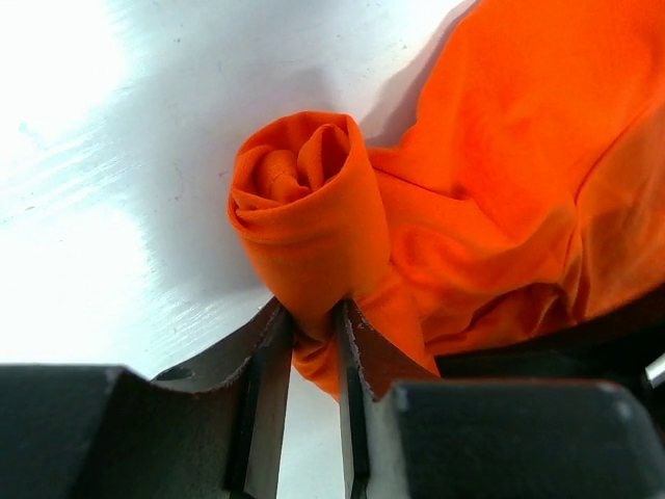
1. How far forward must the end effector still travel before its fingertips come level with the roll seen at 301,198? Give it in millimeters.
6 millimeters
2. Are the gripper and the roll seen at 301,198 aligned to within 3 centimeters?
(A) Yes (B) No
(B) No
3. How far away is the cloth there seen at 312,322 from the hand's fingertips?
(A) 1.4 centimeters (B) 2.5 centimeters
(A) 1.4 centimeters
